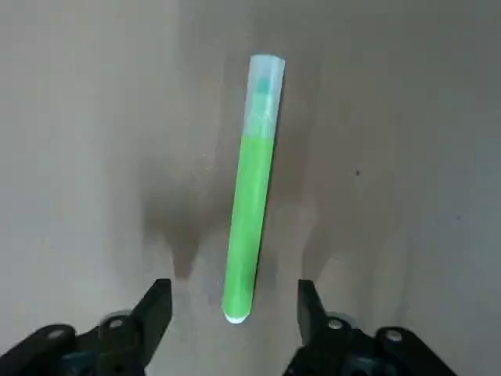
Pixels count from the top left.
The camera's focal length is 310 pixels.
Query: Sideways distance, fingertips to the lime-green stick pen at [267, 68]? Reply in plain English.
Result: From here, 1.5 centimeters right.
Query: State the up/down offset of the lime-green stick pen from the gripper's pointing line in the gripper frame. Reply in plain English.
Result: About 10.7 centimeters up.
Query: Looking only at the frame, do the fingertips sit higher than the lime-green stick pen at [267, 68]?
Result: No.
